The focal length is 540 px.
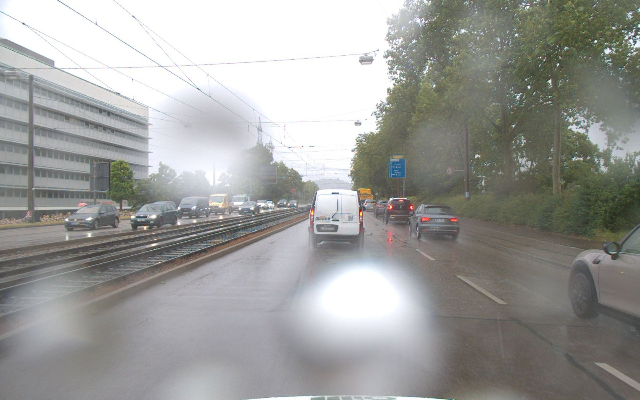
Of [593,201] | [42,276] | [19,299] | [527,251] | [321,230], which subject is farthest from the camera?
[593,201]

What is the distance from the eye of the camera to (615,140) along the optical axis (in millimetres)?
28354

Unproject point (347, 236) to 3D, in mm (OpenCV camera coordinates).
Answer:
(668, 1113, 15854)

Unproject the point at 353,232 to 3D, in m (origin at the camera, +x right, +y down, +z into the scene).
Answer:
(0.85, 1.00, 15.92)

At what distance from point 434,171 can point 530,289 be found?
5018cm

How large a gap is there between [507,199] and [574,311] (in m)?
26.1

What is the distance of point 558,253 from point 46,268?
1435 cm

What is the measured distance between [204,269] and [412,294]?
4.82 metres

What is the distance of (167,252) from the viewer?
60.6 ft

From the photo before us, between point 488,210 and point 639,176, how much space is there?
14674 millimetres

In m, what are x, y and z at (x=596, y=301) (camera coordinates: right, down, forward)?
(3.55, 1.31, 7.06)

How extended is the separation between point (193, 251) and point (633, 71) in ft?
67.4

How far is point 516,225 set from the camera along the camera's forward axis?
29.7 meters

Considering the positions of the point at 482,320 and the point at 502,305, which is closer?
the point at 482,320

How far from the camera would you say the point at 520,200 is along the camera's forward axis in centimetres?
2976

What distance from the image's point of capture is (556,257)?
598 inches

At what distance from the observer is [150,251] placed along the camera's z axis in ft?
60.6

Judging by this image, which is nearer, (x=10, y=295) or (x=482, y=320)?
(x=482, y=320)

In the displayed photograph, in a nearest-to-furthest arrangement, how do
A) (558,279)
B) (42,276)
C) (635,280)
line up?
(635,280)
(558,279)
(42,276)

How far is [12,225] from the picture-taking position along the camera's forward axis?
155 ft

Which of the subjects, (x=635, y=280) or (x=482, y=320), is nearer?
(x=635, y=280)

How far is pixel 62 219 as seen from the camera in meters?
54.6

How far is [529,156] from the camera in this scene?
126 feet
